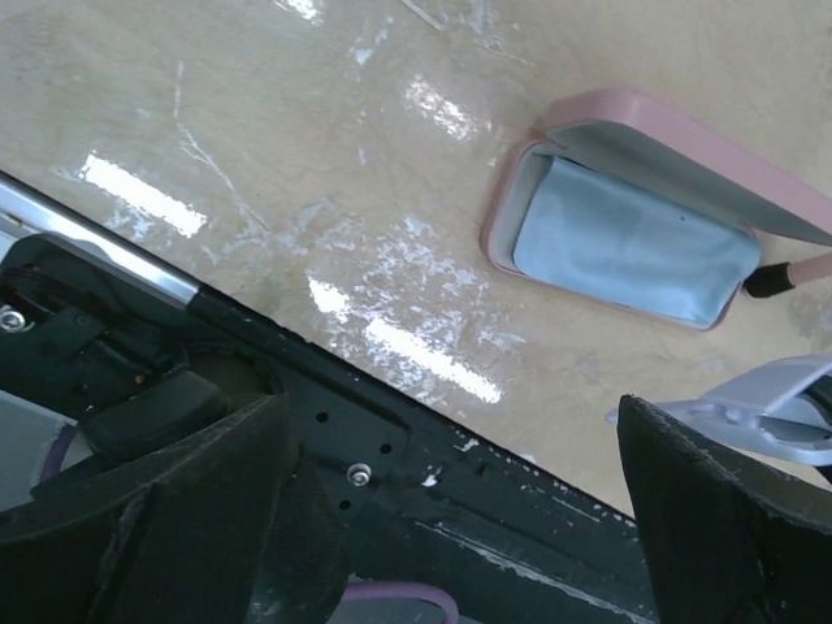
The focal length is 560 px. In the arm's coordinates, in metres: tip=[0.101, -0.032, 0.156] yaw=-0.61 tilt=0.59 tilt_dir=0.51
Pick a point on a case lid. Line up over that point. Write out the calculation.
Case lid: at (618, 130)
Going straight down, the gripper lands at: (381, 275)
Offset right in the image ≈ 0.085 m
Offset up in the image ≈ 0.072 m
Image right, in the arm's axes = (cos(yaw), sin(yaw)) = (cos(-0.61), sin(-0.61)) = (0.820, -0.573)
Image up, in the arm's axes = (-sin(yaw), cos(yaw)) = (0.573, 0.820)
Move = offset right · image right + offset up · image up = 0.085 · (0.820, -0.573) + 0.072 · (0.573, 0.820) = (0.111, 0.010) m
Goal = tip + move = (0.101, -0.032) + (0.111, 0.010) = (0.212, -0.022) m
Distance to move = √(0.111² + 0.010²) = 0.111 m
Already lined up (within 0.02 m)? 0.111 ≥ 0.02, so no
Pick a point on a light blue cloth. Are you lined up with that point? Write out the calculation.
Light blue cloth: at (614, 243)
Going straight down, the gripper lands at: (381, 275)
Offset right in the image ≈ 0.123 m
Offset up in the image ≈ 0.015 m
Image right, in the arm's axes = (cos(yaw), sin(yaw)) = (cos(-0.61), sin(-0.61)) = (0.820, -0.573)
Image up, in the arm's axes = (-sin(yaw), cos(yaw)) = (0.573, 0.820)
Move = offset right · image right + offset up · image up = 0.123 · (0.820, -0.573) + 0.015 · (0.573, 0.820) = (0.109, -0.058) m
Goal = tip + move = (0.101, -0.032) + (0.109, -0.058) = (0.210, -0.090) m
Distance to move = √(0.109² + (-0.058)²) = 0.123 m
Lined up (within 0.02 m)? 0.123 ≥ 0.02, so no
